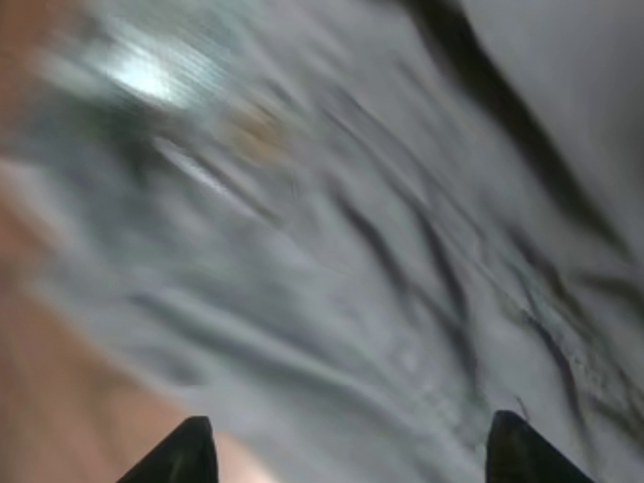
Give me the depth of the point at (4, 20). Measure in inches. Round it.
It's 12 inches away.
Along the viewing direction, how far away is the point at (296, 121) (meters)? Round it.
0.24 meters from the camera.
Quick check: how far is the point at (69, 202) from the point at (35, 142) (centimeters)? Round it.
4 centimeters or so.
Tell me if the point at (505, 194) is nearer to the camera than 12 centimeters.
no
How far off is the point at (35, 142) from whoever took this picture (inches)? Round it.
Maybe 12 inches.
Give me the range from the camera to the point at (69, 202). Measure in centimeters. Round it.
I'd estimate 29 centimeters.
